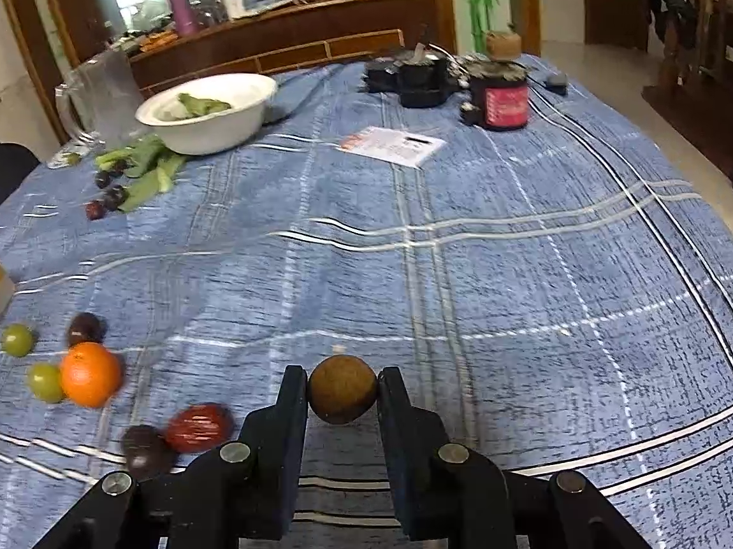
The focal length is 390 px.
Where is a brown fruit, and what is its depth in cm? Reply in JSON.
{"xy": [341, 383], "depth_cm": 11.6}
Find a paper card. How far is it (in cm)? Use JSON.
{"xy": [401, 148], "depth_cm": 31.7}
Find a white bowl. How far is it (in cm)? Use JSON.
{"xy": [217, 130], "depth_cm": 34.7}
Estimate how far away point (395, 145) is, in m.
0.32
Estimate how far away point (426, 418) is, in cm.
9.2
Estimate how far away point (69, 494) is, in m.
0.14
